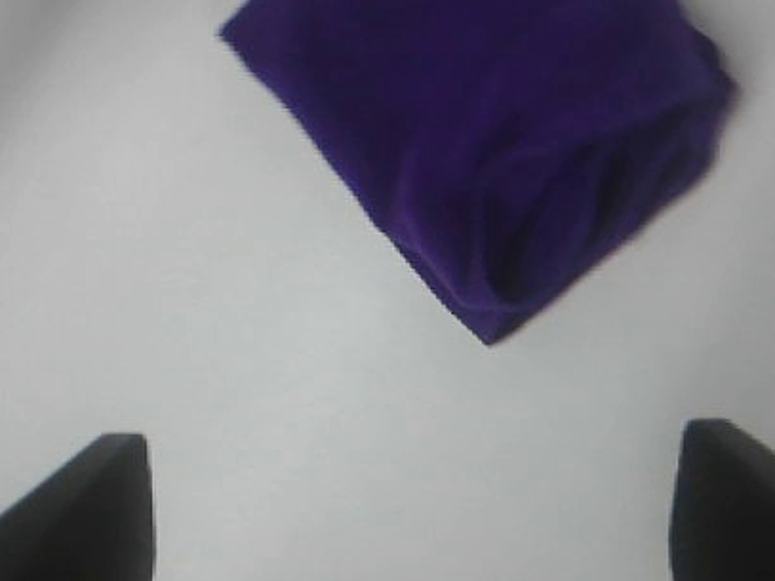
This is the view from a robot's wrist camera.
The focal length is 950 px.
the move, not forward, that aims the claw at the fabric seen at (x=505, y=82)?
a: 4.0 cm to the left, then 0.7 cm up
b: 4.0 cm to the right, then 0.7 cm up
b
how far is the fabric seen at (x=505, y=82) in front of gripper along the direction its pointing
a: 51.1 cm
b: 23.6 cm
b
